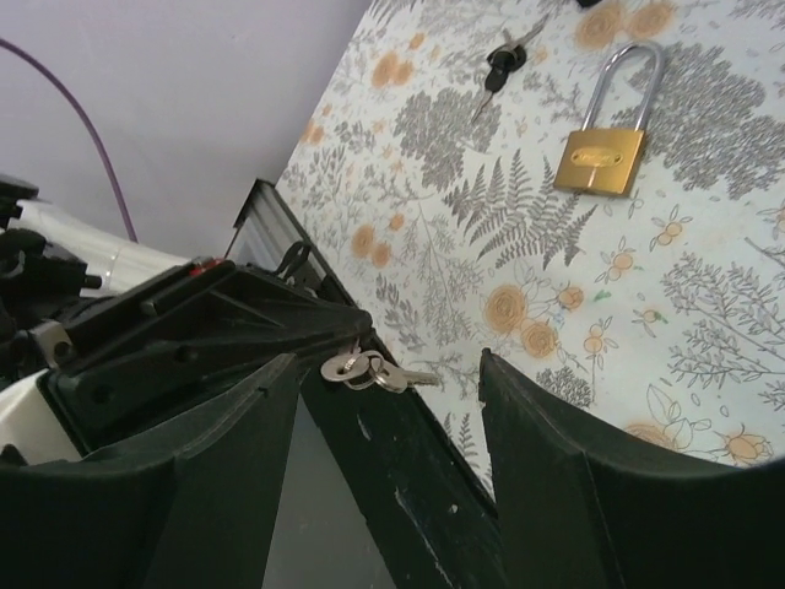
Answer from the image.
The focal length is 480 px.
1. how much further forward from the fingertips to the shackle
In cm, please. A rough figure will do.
27 cm.
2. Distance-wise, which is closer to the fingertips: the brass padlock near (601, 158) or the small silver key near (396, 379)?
The small silver key.
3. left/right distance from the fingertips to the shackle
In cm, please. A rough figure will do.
Right by 18 cm.
